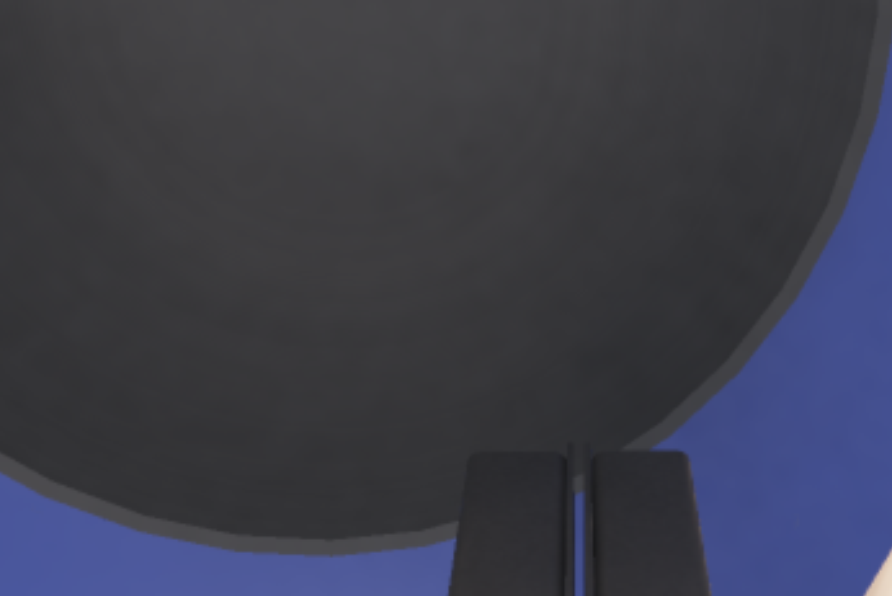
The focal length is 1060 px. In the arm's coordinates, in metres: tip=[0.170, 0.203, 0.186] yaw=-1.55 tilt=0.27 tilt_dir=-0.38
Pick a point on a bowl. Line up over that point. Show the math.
Bowl: pixel (313, 119)
Where the gripper would land: (526, 325)
Offset right in the picture: about -0.038 m
Offset up in the picture: about 0.037 m
Picture right, in the arm's axes = (cos(yaw), sin(yaw)) = (cos(-1.55), sin(-1.55)) = (0.021, -1.000)
Picture up, in the arm's axes = (-sin(yaw), cos(yaw)) = (1.000, 0.021)
Move = offset right * picture right + offset up * picture up = -0.038 * (0.021, -1.000) + 0.037 * (1.000, 0.021) = (0.036, 0.039) m
Goal = tip + move = (0.170, 0.203) + (0.036, 0.039) = (0.206, 0.242) m
Length of the move = sqrt(0.036^2 + 0.039^2) = 0.053 m
Lined up before moving (within 0.02 m)? 0.053 >= 0.02, so no
